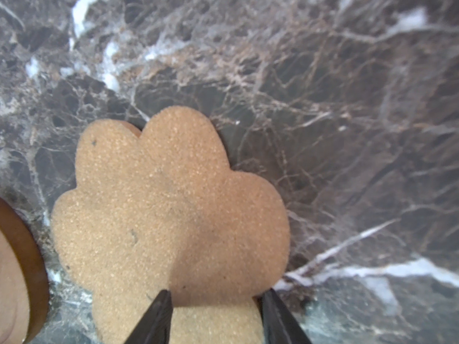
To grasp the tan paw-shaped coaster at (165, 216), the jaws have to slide left.
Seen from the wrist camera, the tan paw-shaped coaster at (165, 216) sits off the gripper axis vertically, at 0.034 metres up.
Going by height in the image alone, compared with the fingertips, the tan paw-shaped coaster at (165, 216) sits higher.
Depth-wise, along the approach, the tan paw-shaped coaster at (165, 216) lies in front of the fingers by 0.015 metres.
